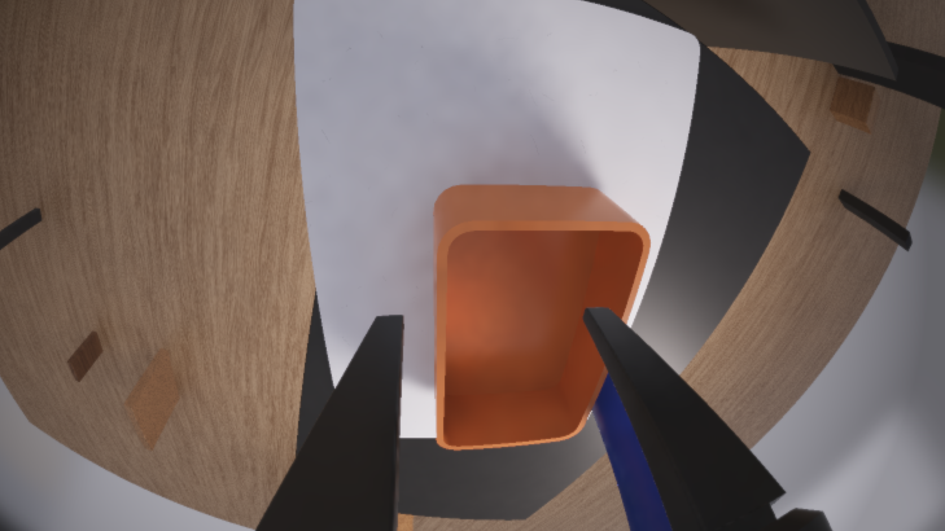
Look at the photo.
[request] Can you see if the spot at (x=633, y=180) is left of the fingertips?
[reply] no
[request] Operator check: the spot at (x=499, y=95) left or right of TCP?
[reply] right
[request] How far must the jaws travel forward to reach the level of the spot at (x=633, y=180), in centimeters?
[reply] 22.7 cm
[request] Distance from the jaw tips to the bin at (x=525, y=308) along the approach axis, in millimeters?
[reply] 223 mm
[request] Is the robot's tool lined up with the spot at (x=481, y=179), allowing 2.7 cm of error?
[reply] no
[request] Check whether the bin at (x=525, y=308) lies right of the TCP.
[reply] yes
